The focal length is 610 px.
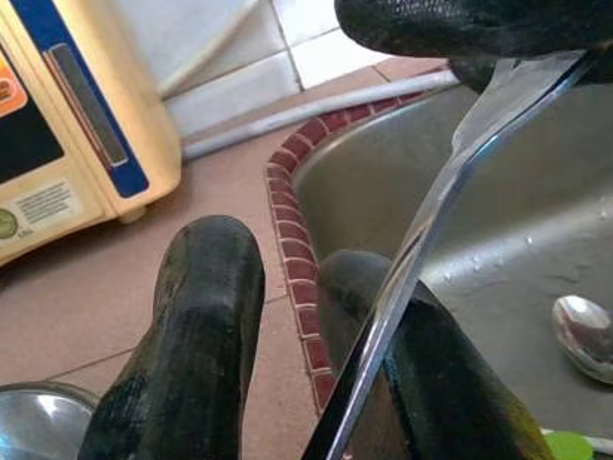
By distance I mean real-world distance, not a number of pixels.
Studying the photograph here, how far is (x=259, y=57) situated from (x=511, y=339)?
0.28m

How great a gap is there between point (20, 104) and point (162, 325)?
0.870 feet

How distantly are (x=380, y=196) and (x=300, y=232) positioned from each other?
0.13 metres

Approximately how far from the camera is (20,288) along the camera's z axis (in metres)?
0.34

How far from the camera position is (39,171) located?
1.005ft

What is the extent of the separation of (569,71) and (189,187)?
315 millimetres

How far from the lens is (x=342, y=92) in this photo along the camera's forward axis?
0.45 m

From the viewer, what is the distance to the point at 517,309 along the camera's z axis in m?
0.42

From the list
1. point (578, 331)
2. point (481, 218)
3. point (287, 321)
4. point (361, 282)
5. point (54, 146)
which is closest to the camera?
point (361, 282)

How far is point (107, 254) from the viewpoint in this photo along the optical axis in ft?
1.11

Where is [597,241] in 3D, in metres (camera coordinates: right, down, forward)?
(0.208, 0.008, 0.446)

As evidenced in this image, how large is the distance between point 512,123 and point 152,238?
27.4 cm

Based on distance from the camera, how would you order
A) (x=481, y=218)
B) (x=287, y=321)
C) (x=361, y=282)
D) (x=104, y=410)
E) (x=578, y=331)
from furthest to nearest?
(x=481, y=218) → (x=578, y=331) → (x=287, y=321) → (x=361, y=282) → (x=104, y=410)

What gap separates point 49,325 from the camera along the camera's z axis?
0.958 ft

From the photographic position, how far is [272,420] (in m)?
0.20

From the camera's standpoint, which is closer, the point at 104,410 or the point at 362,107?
the point at 104,410

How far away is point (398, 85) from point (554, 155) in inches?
5.00

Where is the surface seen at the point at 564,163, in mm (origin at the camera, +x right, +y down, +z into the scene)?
(185, -47, 446)

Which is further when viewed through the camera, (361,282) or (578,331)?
(578,331)

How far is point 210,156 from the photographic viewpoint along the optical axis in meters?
0.42

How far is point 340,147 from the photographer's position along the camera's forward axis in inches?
15.81

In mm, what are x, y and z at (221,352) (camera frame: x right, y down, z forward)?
(-10, 14, 67)

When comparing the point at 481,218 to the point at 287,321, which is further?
the point at 481,218
